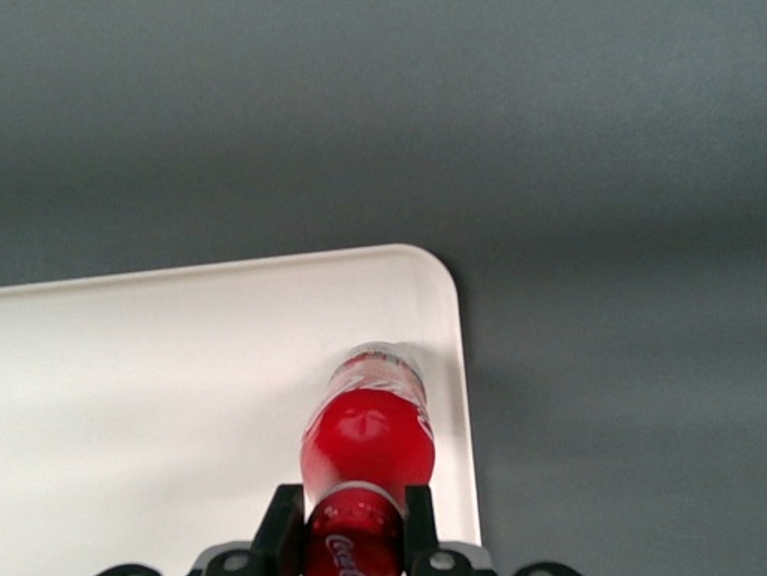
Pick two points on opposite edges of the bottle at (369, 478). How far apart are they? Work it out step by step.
Real size ~ 4.1 cm
Edges: (302, 478), (429, 478)
Size in pixels = 429 - 302 = 127 px
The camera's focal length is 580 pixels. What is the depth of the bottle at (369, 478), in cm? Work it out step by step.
Distance from the camera = focal length * real size / size in pixels = 580 * 4.1 / 127 = 18.7 cm
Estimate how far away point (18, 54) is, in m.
0.35
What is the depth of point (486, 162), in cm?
34.6
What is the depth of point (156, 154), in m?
0.35
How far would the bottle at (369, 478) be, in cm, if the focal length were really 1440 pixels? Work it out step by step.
Distance from the camera = focal length * real size / size in pixels = 1440 * 4.1 / 127 = 46.5 cm
